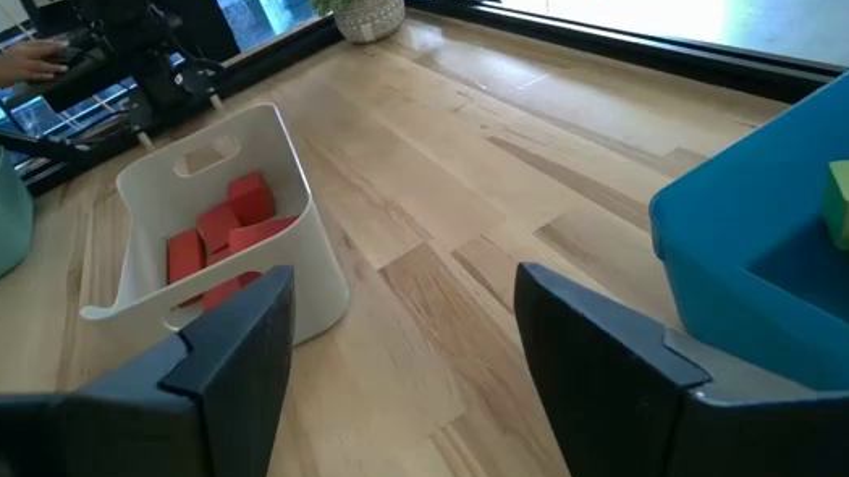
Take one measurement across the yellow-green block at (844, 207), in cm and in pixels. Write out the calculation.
Actual span ≈ 4.0 cm
Edges: (844, 160), (844, 249)
Span in the image = 249 − 160 = 89 px
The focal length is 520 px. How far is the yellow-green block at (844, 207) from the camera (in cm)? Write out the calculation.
Distance from the camera = focal length × actual span / span in the image = 520 × 4.0 / 89 = 23.4 cm
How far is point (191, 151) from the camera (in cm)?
43.1
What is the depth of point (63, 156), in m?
0.68
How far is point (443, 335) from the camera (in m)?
0.28
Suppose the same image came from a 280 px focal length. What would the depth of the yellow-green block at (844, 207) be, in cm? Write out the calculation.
Distance from the camera = focal length × actual span / span in the image = 280 × 4.0 / 89 = 12.6 cm
